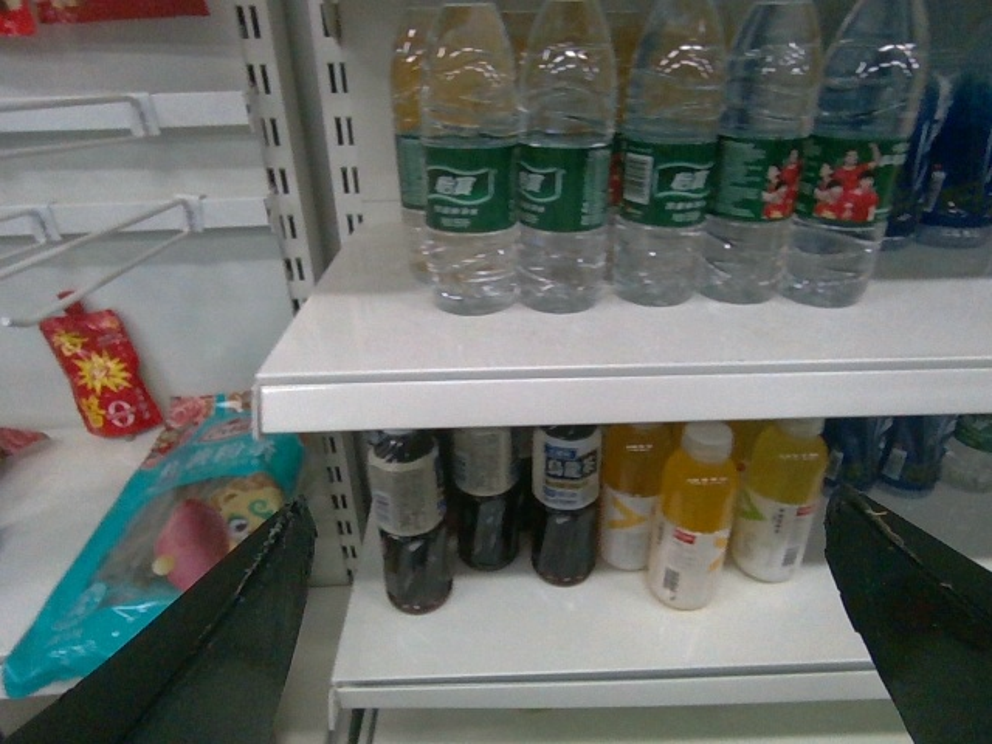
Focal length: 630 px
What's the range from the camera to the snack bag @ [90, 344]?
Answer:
Close to 0.715 meters.
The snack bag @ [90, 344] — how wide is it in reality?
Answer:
About 0.088 meters, judging by the image.
